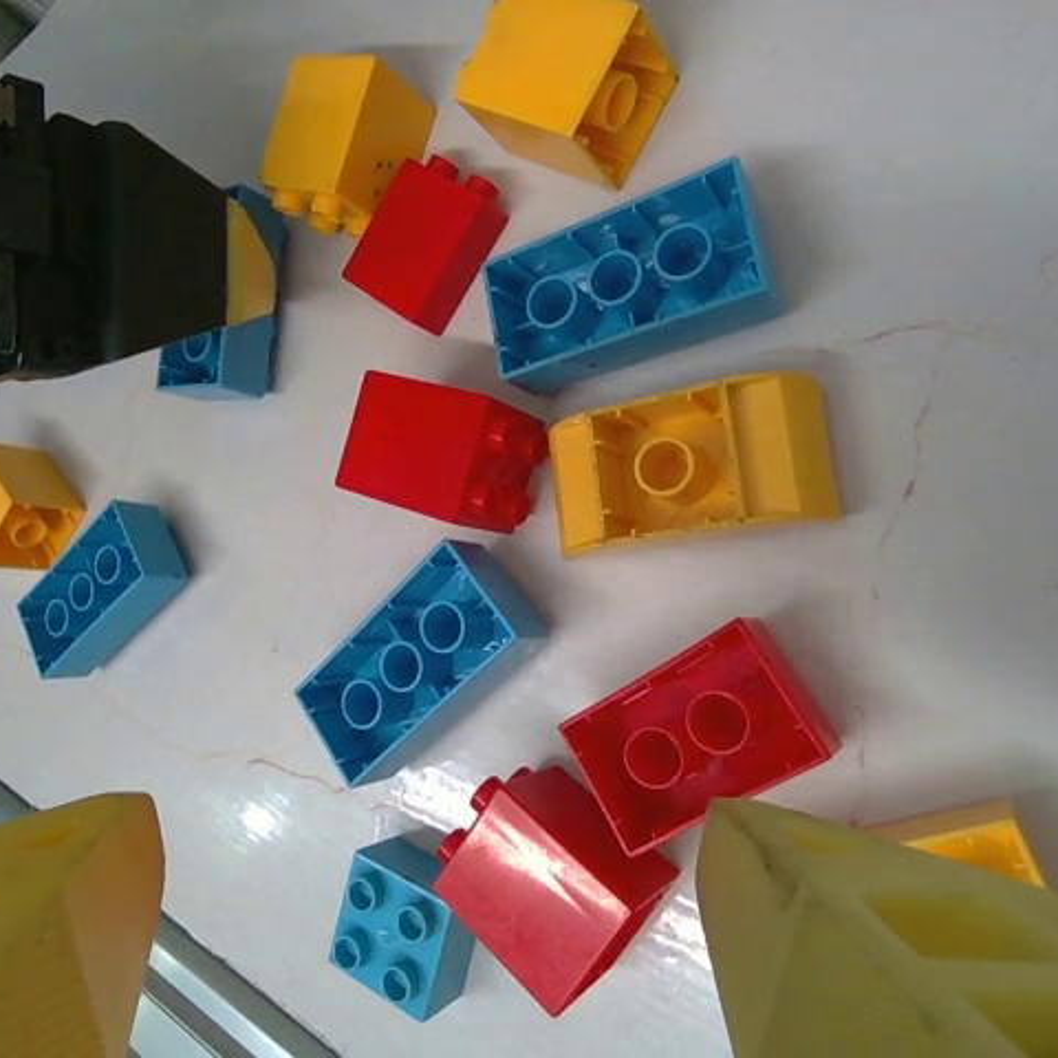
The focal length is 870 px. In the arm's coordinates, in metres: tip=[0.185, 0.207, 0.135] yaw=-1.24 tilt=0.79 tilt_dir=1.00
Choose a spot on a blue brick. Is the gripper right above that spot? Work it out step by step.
Blue brick: pixel (666, 274)
Going straight down, the gripper lands at: (692, 745)
Offset right in the picture ≈ -0.002 m
Offset up in the picture ≈ 0.102 m
Picture right, in the arm's axes = (cos(yaw), sin(yaw)) = (cos(-1.24), sin(-1.24)) = (0.325, -0.946)
Picture up, in the arm's axes = (-sin(yaw), cos(yaw)) = (0.946, 0.325)
Move = offset right × picture right + offset up × picture up = -0.002 × (0.325, -0.946) + 0.102 × (0.946, 0.325) = (0.096, 0.035) m
Target = tip + move = (0.185, 0.207) + (0.096, 0.035) = (0.281, 0.242) m
Length of the move = √(0.096² + 0.035²) = 0.102 m
Lined up (within 0.02 m)? 0.102 ≥ 0.02, so no
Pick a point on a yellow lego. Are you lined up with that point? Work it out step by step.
Yellow lego: pixel (351, 120)
Going straight down, the gripper lands at: (692, 745)
Offset right in the picture ≈ -0.083 m
Offset up in the picture ≈ 0.162 m
Picture right, in the arm's axes = (cos(yaw), sin(yaw)) = (cos(-1.24), sin(-1.24)) = (0.325, -0.946)
Picture up, in the arm's axes = (-sin(yaw), cos(yaw)) = (0.946, 0.325)
Move = offset right × picture right + offset up × picture up = -0.083 × (0.325, -0.946) + 0.162 × (0.946, 0.325) = (0.126, 0.131) m
Target = tip + move = (0.185, 0.207) + (0.126, 0.131) = (0.311, 0.338) m
Length of the move = √(0.126² + 0.131²) = 0.182 m
Lined up (within 0.02 m)? 0.182 ≥ 0.02, so no
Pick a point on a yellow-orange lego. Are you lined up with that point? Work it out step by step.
Yellow-orange lego: pixel (14, 508)
Going straight down, the gripper lands at: (692, 745)
Offset right in the picture ≈ -0.239 m
Offset up in the picture ≈ 0.067 m
Picture right, in the arm's axes = (cos(yaw), sin(yaw)) = (cos(-1.24), sin(-1.24)) = (0.325, -0.946)
Picture up, in the arm's axes = (-sin(yaw), cos(yaw)) = (0.946, 0.325)
Move = offset right × picture right + offset up × picture up = -0.239 × (0.325, -0.946) + 0.067 × (0.946, 0.325) = (-0.014, 0.248) m
Target = tip + move = (0.185, 0.207) + (-0.014, 0.248) = (0.171, 0.455) m
Length of the move = √((-0.014)² + 0.248²) = 0.248 m
Lined up (within 0.02 m)? 0.248 ≥ 0.02, so no
